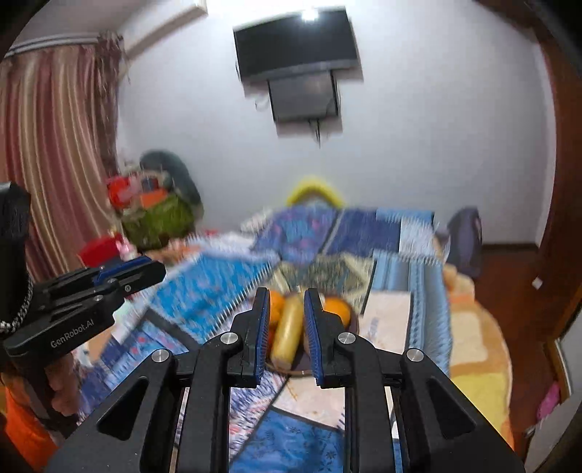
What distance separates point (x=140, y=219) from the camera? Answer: 137.6 centimetres
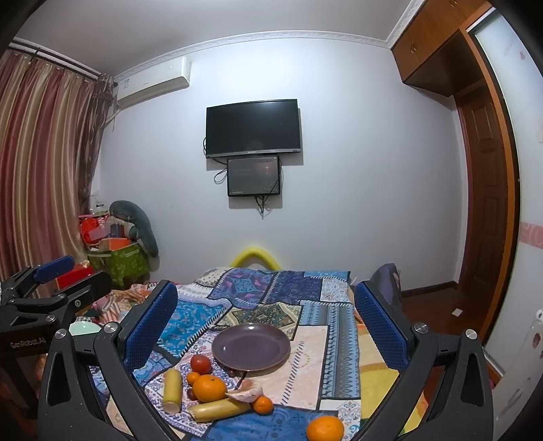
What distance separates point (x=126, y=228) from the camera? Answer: 151.1 centimetres
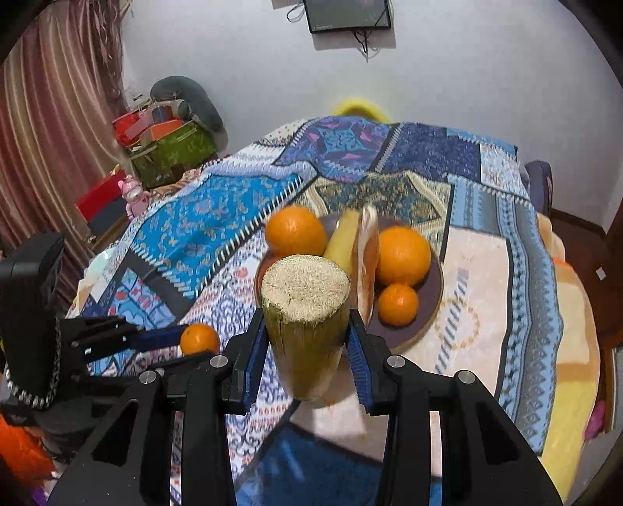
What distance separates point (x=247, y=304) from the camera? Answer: 25.0 centimetres
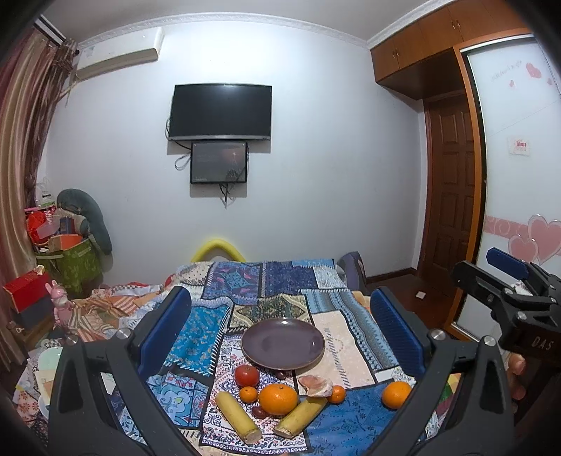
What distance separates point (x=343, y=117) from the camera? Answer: 162.3 centimetres
